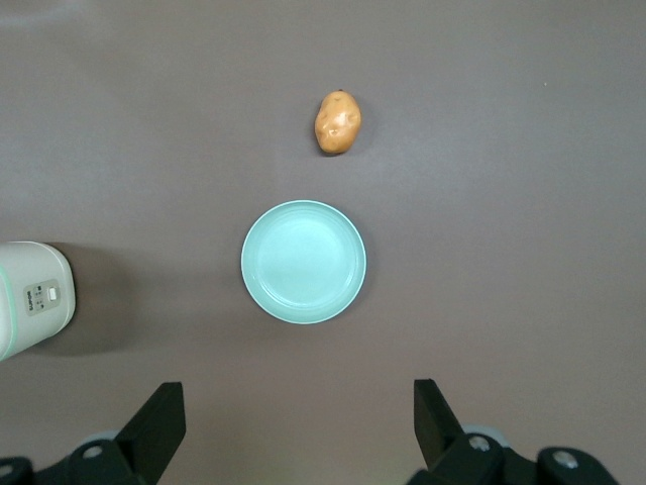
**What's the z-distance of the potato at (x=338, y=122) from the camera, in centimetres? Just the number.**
56.6

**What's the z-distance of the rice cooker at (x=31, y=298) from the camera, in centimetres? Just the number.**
53.6

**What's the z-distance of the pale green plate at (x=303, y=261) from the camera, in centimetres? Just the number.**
62.9

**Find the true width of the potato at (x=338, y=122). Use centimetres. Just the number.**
6.6

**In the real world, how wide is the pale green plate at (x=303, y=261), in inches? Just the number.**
7.8

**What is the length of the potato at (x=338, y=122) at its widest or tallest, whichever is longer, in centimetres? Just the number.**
9.2

